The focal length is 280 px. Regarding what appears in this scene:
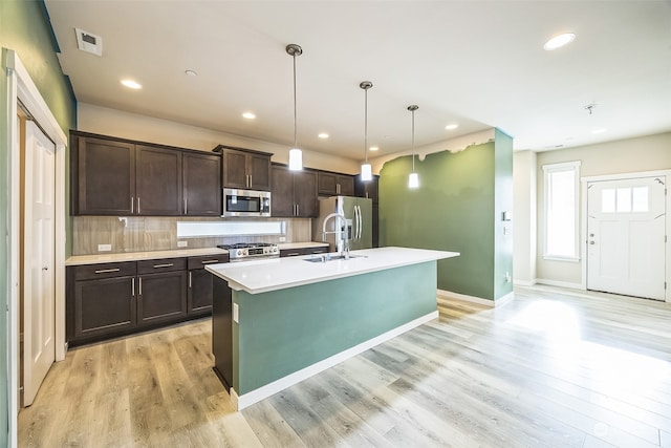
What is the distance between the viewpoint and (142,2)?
180 centimetres

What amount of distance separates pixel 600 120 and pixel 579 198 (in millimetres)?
1986

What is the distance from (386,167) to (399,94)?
9.12 feet

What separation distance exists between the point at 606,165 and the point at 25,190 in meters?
7.64

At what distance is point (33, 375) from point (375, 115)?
410 cm

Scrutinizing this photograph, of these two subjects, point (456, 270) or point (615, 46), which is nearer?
point (615, 46)

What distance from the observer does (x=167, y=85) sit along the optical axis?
9.47 feet

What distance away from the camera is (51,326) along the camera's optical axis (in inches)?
100

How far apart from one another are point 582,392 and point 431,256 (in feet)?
5.35

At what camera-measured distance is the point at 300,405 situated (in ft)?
6.60

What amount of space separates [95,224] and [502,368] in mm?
4658

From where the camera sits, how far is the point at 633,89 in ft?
9.63

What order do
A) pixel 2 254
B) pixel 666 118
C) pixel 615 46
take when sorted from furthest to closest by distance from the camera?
pixel 666 118 > pixel 615 46 > pixel 2 254

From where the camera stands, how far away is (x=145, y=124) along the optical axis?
3.74 metres

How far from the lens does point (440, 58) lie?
2387 mm

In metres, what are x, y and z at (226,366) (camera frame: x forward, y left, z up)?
(2.22, 0.86, -1.13)

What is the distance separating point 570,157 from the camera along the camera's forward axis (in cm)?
538

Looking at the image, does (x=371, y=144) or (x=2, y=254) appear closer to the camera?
(x=2, y=254)

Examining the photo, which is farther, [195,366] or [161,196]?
[161,196]

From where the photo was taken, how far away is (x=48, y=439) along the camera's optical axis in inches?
66.1

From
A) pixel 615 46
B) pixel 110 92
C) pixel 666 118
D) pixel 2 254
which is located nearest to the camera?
pixel 2 254

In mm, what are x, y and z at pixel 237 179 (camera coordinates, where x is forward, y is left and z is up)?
(4098, 1432, 643)

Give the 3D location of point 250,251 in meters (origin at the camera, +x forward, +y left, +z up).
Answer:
(4.03, 1.23, -0.39)
